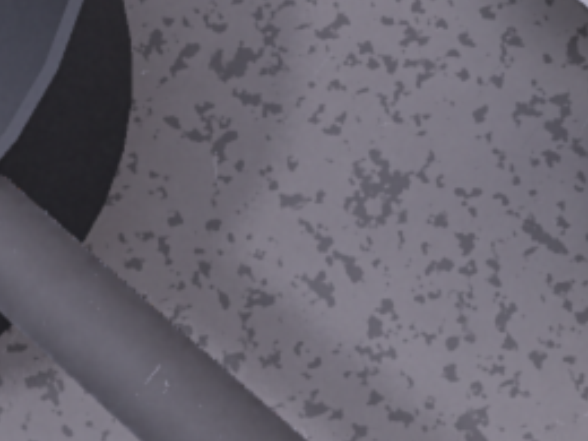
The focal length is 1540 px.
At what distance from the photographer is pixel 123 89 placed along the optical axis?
1.392ft

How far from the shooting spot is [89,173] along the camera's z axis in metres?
0.40

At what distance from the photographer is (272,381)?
0.43 metres

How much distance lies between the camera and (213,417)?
0.30 meters

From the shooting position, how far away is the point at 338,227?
44.0cm

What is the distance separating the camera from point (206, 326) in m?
0.43

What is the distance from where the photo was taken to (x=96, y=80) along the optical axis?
0.37 meters
